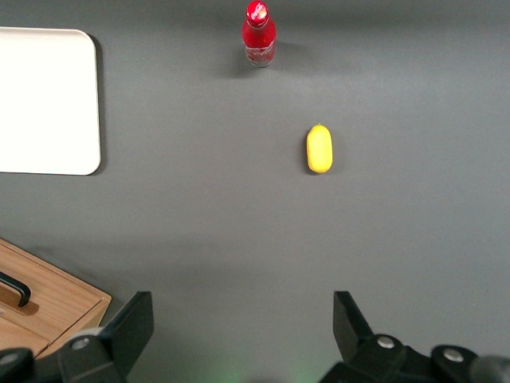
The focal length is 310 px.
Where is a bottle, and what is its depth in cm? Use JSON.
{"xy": [260, 33], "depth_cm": 41.8}
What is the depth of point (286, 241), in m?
0.61
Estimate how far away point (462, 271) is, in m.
0.62
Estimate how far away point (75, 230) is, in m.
0.62
